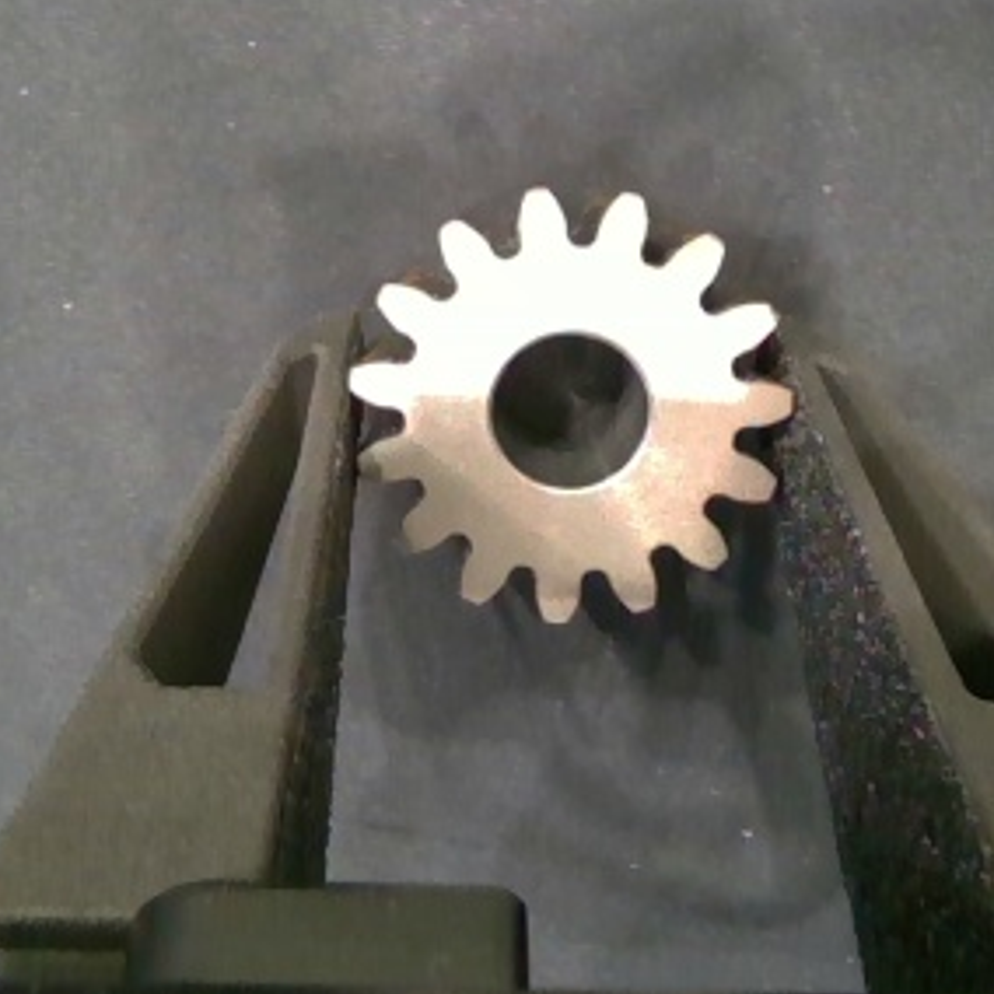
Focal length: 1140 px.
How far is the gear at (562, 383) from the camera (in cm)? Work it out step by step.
Real size ≈ 3.7 cm
Edge pixels: (458, 220), (665, 545)
Size in pixels = √((665 - 458)² + (545 - 220)²) = 385 px
Distance from the camera = focal length × real size / size in pixels = 1140 × 3.7 / 385 = 11.0 cm
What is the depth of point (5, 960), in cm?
6.5
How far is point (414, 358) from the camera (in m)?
0.108
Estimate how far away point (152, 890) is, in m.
0.065
